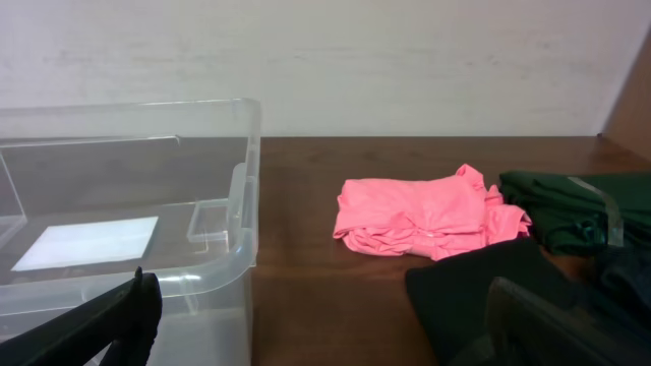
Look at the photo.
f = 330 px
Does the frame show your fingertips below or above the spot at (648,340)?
In the frame, the fingertips are above the spot at (648,340).
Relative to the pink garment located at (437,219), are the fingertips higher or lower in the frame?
The fingertips are lower in the frame.
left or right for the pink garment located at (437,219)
The pink garment? right.
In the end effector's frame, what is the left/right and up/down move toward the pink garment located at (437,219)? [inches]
Move 4.7 inches right and 4.3 inches down.
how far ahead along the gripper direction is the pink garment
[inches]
Looks like 9.0 inches.
